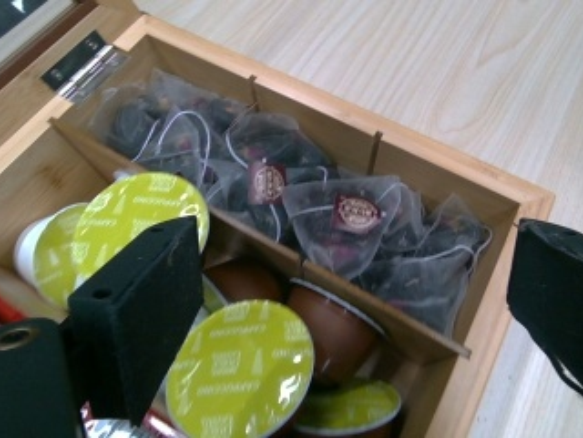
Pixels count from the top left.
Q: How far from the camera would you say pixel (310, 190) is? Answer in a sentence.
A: It's about 0.188 m away.
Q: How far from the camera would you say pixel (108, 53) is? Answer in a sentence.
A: It's about 0.218 m away.
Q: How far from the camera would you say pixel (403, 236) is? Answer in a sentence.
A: It's about 0.188 m away.
